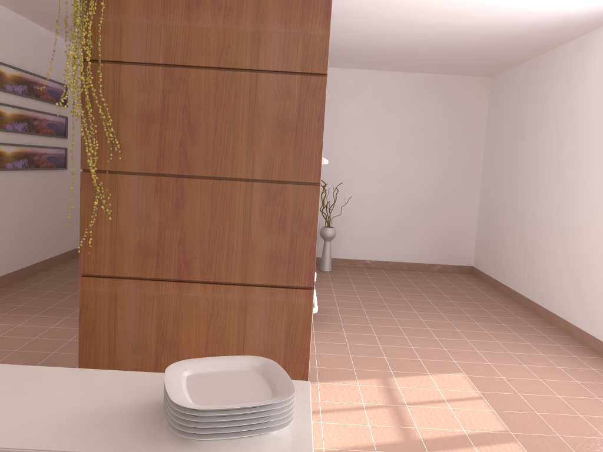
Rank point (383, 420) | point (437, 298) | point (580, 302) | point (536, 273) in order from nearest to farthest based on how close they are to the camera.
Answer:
1. point (383, 420)
2. point (580, 302)
3. point (536, 273)
4. point (437, 298)

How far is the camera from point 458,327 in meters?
4.37

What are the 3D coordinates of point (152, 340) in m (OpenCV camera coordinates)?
(-0.58, 0.44, 2.03)

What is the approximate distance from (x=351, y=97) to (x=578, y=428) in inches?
187

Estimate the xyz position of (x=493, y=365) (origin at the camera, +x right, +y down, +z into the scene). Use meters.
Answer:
(1.30, 0.94, 3.54)

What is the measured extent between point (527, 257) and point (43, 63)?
5280 mm

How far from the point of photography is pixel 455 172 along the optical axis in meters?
6.65

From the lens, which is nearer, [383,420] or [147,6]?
[147,6]

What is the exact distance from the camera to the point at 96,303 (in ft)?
6.59

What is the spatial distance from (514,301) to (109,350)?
14.8 feet

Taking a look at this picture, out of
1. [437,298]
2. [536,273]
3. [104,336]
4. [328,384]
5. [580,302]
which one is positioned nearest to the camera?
[104,336]

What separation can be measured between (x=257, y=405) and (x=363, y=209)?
5929 mm

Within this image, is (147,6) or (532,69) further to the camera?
(532,69)

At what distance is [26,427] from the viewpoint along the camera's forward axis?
88 centimetres

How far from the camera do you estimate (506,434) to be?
2.60 meters

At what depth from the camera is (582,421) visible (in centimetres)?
279

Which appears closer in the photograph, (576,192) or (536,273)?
(576,192)

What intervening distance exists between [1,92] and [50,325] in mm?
2230

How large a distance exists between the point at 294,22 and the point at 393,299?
371 centimetres

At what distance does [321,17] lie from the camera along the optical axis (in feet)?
6.20

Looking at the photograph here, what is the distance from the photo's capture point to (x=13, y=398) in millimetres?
985

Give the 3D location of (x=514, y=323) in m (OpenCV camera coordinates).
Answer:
(1.87, 0.86, 4.57)

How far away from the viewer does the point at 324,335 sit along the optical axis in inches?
155
